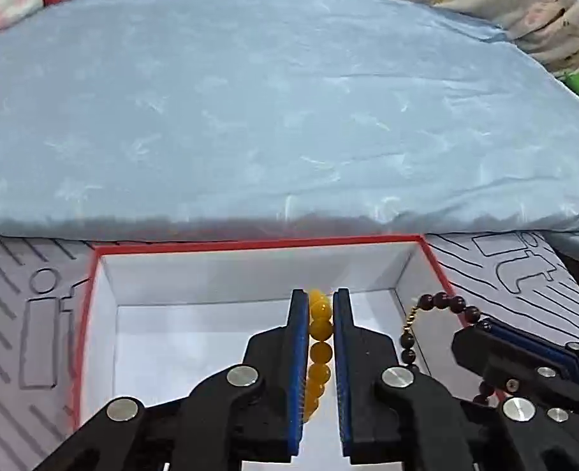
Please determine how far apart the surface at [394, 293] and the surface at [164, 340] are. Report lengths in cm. Approximately 18.4 cm.
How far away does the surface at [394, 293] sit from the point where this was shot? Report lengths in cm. It's roughly 31.5 cm from the lens.
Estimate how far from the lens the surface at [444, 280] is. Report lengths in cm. Close to 25.0 cm.
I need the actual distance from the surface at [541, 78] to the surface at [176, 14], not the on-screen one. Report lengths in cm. Approximately 88.6 cm.
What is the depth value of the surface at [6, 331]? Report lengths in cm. Roughly 23.4 cm.
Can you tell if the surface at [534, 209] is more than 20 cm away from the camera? yes
